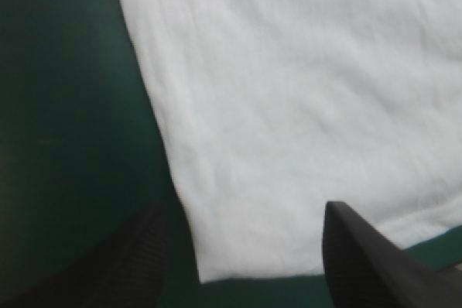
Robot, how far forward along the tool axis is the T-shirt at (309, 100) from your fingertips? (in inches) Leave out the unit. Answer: 3.3
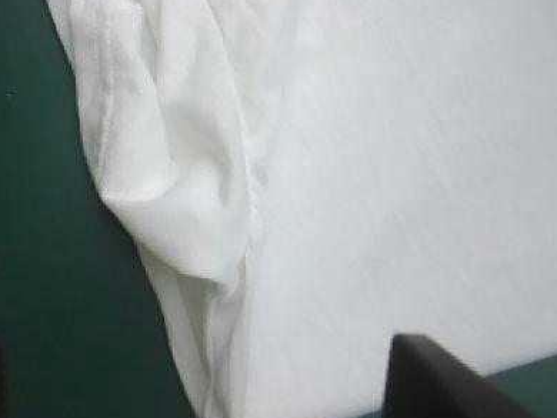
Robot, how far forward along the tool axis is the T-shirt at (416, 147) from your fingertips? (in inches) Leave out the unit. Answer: 7.7
